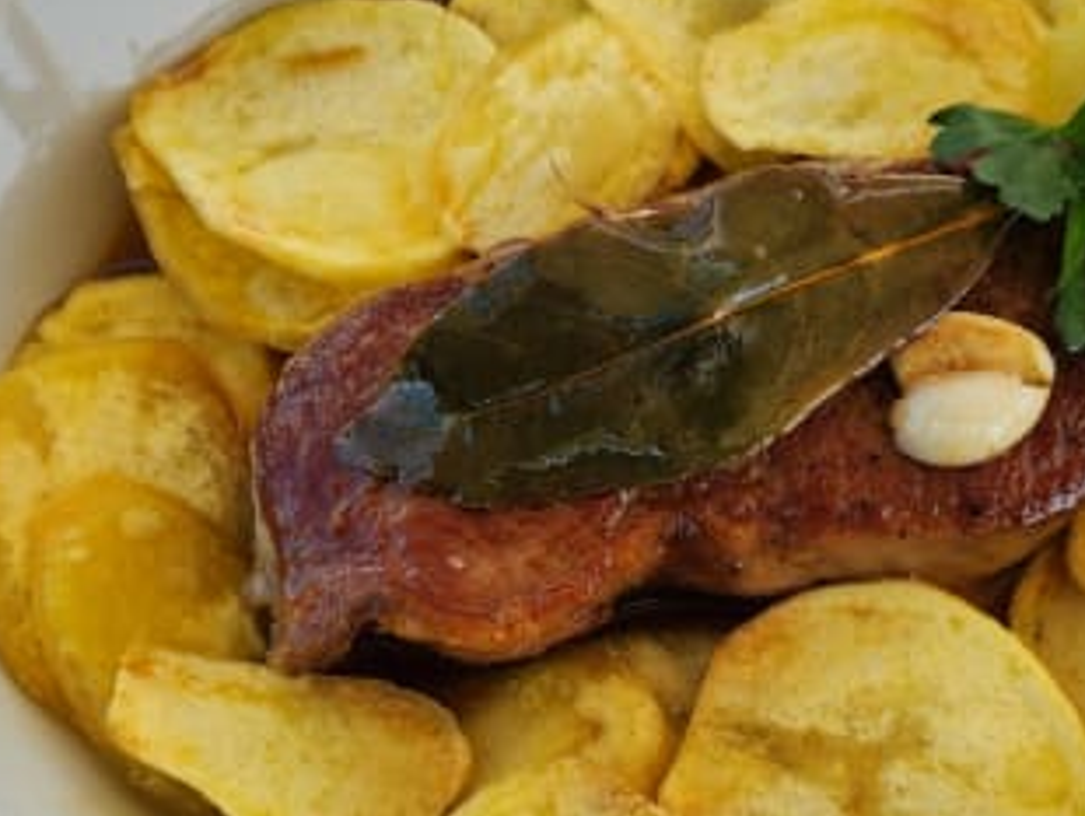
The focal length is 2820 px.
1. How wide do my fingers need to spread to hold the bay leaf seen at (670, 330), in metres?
Approx. 0.040 metres.
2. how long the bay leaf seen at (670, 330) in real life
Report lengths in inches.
Approx. 4.1 inches.
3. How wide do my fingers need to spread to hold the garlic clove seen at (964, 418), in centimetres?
Approx. 1.4 centimetres.
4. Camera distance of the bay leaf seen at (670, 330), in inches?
Approx. 16.6 inches.
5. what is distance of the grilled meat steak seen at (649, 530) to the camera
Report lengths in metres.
Approx. 0.429 metres.
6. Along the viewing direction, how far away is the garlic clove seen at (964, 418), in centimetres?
Approx. 42.8 centimetres.
